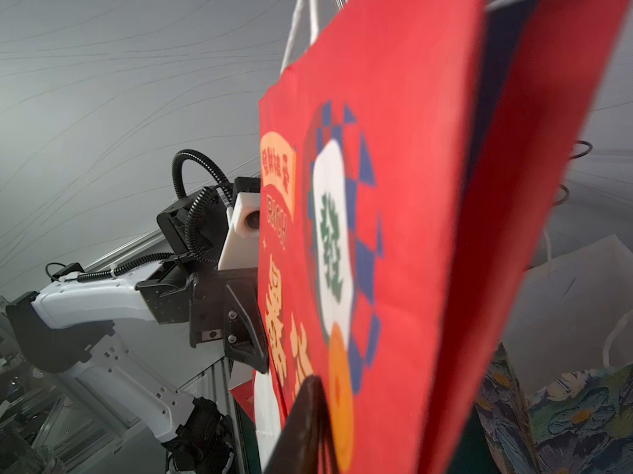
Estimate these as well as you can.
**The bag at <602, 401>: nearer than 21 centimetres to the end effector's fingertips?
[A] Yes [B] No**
[B]

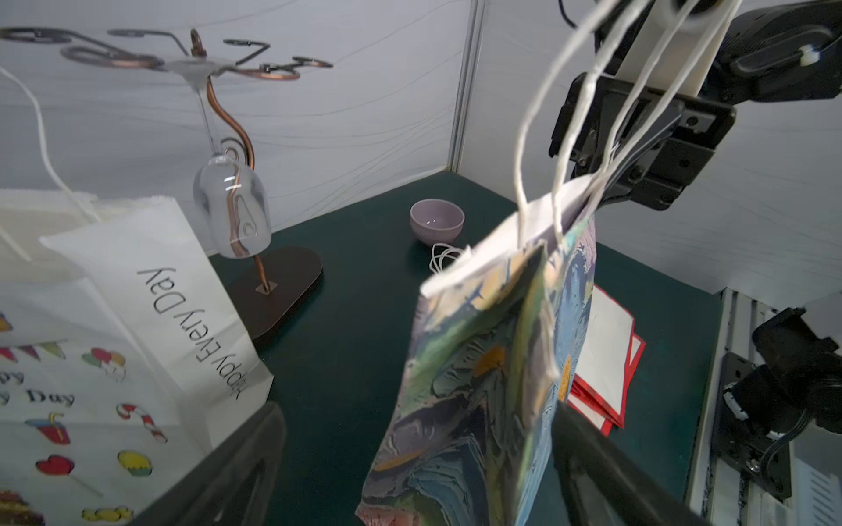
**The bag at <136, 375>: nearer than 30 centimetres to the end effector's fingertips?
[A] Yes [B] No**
[A]

